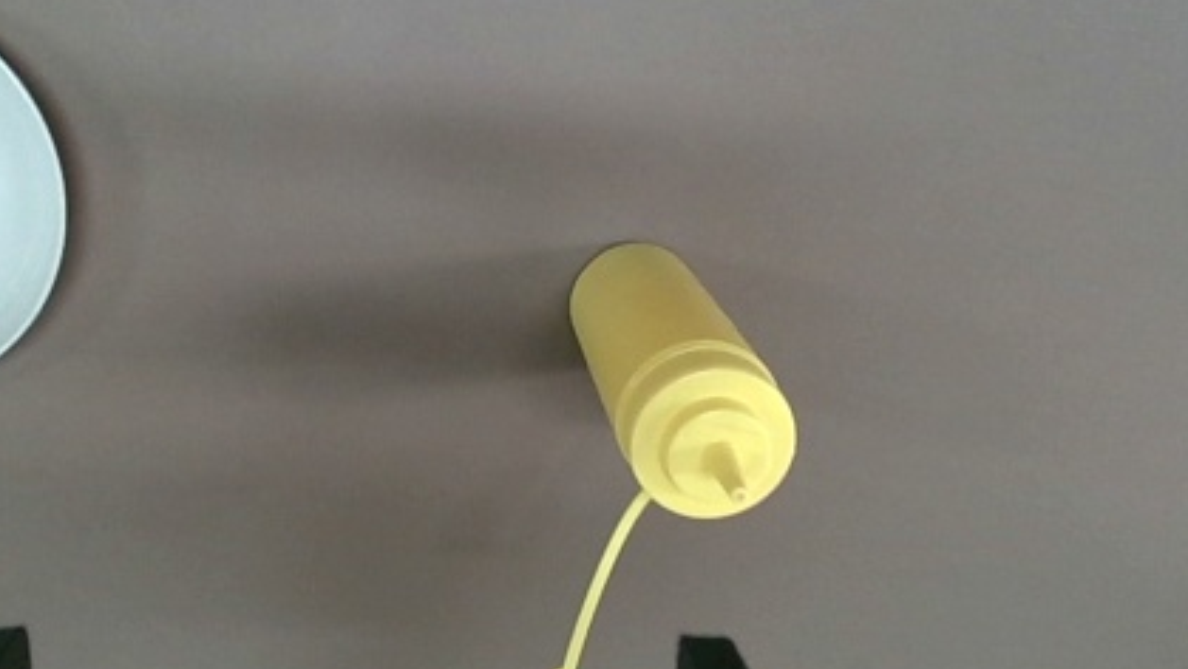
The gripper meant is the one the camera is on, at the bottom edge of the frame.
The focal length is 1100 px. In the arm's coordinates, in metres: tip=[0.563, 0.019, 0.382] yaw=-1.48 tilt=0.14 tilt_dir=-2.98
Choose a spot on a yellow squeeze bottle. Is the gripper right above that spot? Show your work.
Yellow squeeze bottle: at (701, 420)
Going straight down, the gripper lands at: (396, 186)
Offset right in the image ≈ 0.109 m
Offset up in the image ≈ -0.055 m
Image right, in the arm's axes = (cos(yaw), sin(yaw)) = (cos(-1.48), sin(-1.48)) = (0.091, -0.996)
Image up, in the arm's axes = (-sin(yaw), cos(yaw)) = (0.996, 0.091)
Move = offset right * image right + offset up * image up = 0.109 * (0.091, -0.996) + (-0.055) * (0.996, 0.091) = (-0.045, -0.114) m
Target = tip + move = (0.563, 0.019) + (-0.045, -0.114) = (0.518, -0.095) m
Distance to move = sqrt((-0.045)^2 + (-0.114)^2) = 0.123 m
Lined up (within 0.02 m)? 0.123 >= 0.02, so no
